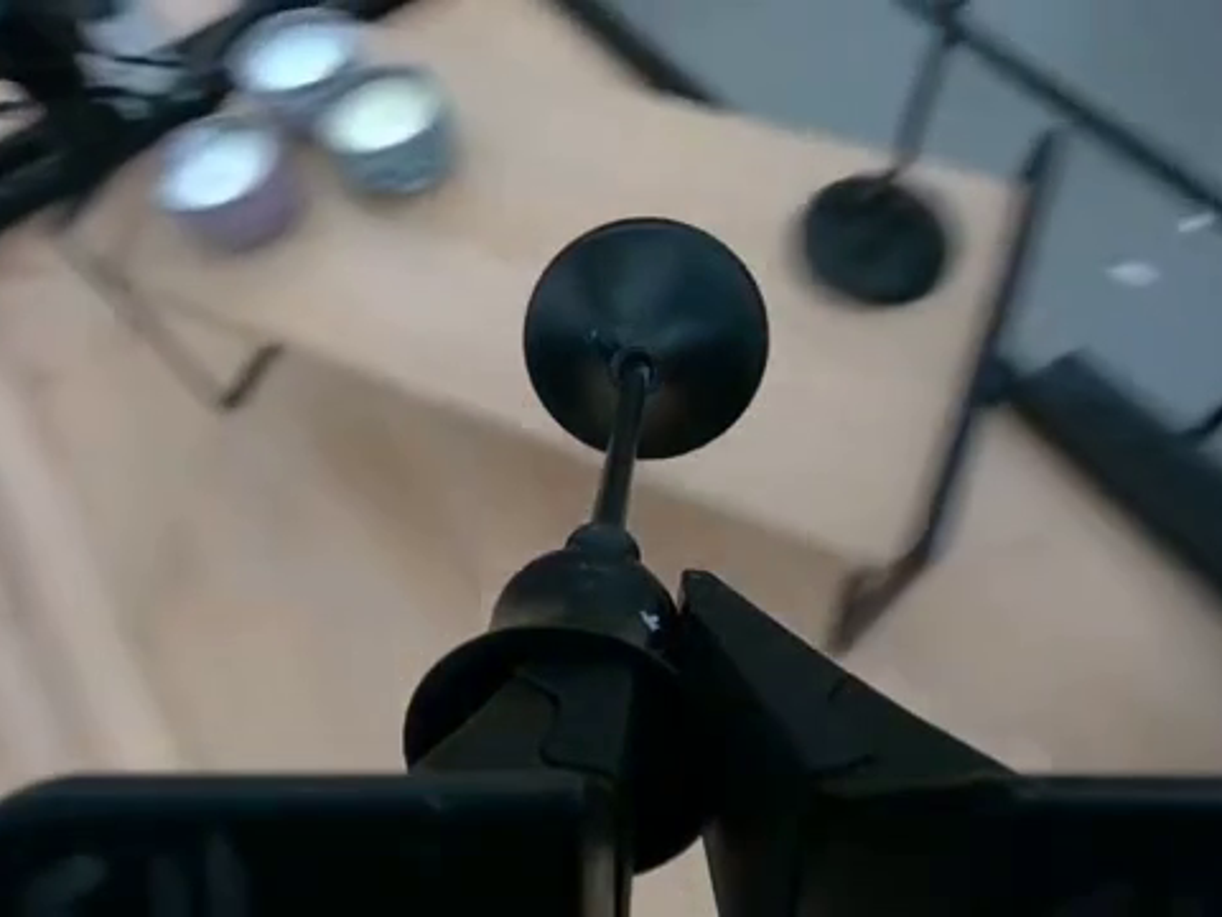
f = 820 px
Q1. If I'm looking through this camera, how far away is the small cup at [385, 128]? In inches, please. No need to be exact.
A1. Approx. 15 in.

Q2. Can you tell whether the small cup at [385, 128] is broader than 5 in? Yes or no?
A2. No.

